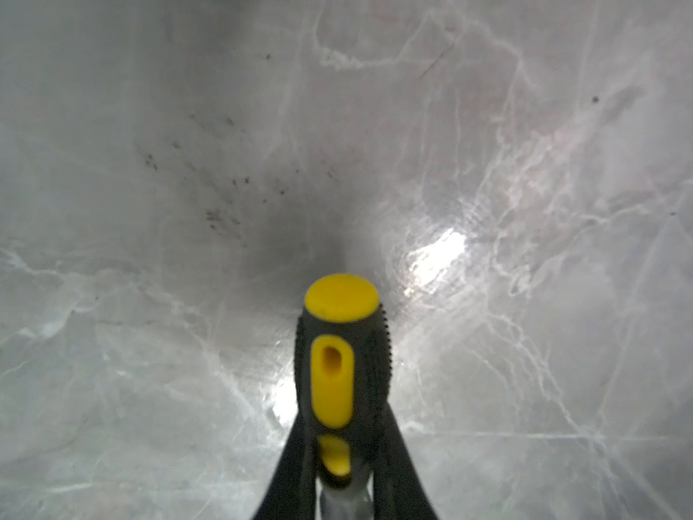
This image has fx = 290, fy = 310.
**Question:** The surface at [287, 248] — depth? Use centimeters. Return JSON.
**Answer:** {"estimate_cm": 9.3}

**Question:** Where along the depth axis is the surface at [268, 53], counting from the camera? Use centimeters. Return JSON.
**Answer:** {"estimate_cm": 7.6}

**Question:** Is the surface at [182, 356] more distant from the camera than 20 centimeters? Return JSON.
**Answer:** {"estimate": false}

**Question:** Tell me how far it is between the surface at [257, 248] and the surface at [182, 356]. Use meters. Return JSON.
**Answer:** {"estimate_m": 0.049}

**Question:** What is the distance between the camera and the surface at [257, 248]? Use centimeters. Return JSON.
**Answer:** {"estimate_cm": 9.2}

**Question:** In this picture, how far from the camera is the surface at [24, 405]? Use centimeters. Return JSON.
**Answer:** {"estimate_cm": 10.6}

